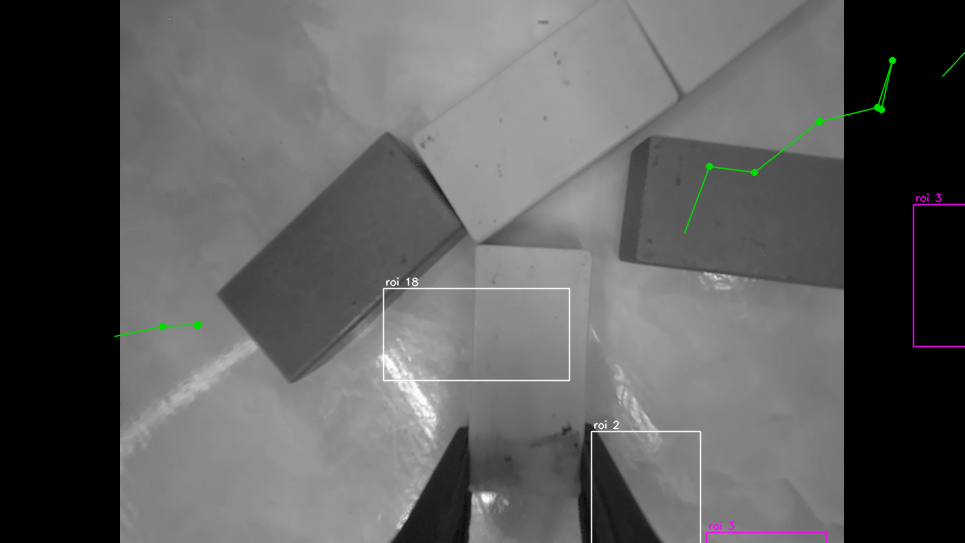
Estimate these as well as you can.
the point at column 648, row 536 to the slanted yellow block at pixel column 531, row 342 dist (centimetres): 4.2
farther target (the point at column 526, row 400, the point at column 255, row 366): point at column 255, row 366
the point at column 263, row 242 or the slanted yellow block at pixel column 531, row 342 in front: slanted yellow block at pixel column 531, row 342
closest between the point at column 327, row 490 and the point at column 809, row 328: point at column 809, row 328
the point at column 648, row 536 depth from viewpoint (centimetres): 5.9
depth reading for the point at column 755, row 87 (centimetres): 8.4
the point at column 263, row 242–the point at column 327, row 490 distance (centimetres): 7.4
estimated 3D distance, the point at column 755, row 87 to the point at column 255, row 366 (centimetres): 17.0
